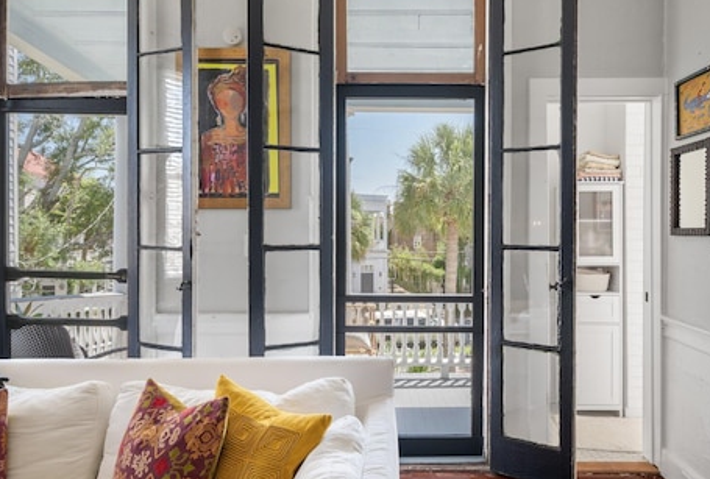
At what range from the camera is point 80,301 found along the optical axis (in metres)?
3.26

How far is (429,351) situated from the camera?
326 cm

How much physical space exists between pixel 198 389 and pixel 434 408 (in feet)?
5.20

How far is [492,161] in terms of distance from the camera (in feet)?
9.73

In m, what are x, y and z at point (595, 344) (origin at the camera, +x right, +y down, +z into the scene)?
(1.68, 0.73, 3.97)

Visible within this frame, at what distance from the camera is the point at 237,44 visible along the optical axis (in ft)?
10.0

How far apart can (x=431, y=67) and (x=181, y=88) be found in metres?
1.32

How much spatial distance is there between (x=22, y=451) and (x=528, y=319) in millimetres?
2251

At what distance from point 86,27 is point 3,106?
643 mm

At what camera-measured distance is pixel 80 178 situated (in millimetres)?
3250

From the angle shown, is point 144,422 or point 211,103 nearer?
point 144,422

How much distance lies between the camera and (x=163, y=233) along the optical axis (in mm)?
2927

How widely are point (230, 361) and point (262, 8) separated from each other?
166 centimetres

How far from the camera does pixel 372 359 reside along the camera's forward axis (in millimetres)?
2210

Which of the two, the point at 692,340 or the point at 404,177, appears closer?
the point at 692,340

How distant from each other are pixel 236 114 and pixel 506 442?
2.21m

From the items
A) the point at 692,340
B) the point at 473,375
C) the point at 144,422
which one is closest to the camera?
the point at 144,422

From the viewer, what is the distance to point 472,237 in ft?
10.5

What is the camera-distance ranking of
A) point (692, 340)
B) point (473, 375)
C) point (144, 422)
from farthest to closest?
point (473, 375) → point (692, 340) → point (144, 422)

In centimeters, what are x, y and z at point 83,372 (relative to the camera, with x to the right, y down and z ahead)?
(-104, 51, 223)

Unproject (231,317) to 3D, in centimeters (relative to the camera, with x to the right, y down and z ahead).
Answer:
(-65, 41, 305)

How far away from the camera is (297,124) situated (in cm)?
293
